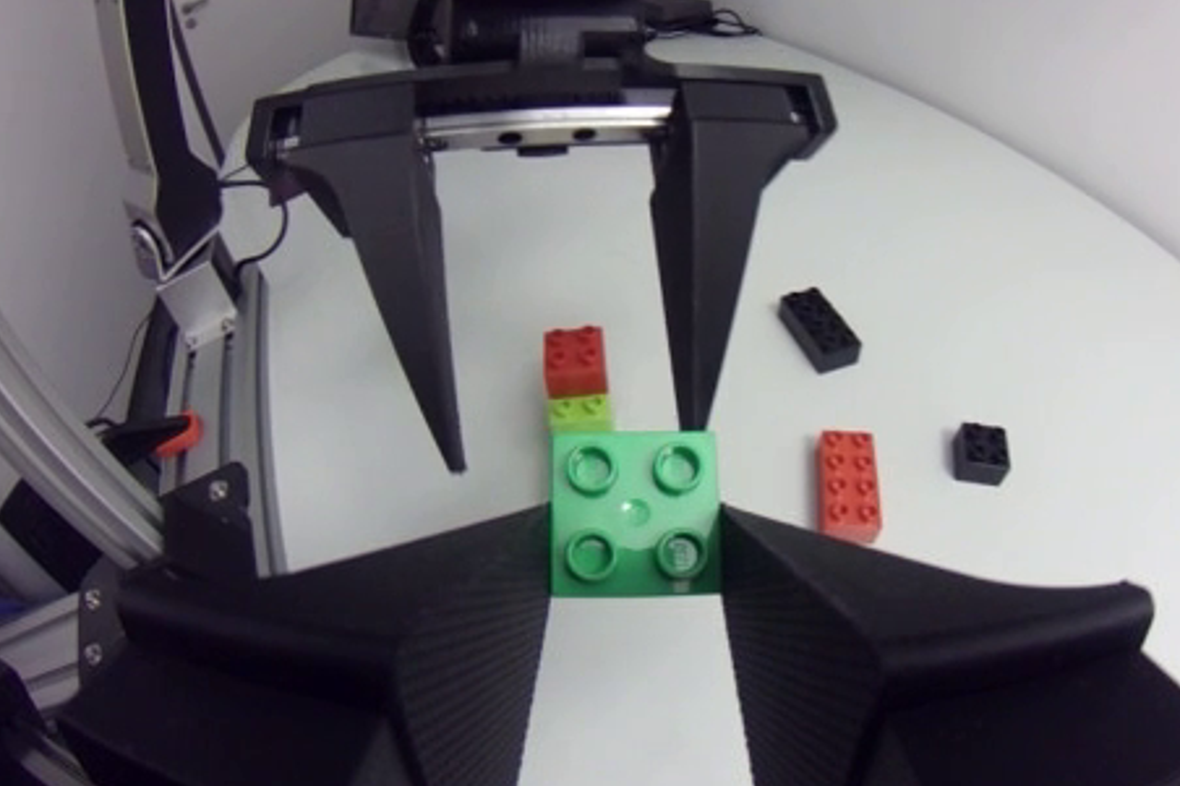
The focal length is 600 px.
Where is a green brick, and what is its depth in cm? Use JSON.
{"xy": [635, 481], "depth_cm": 11.1}
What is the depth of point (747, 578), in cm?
8.6
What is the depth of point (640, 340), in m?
0.42
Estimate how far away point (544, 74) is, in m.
0.13
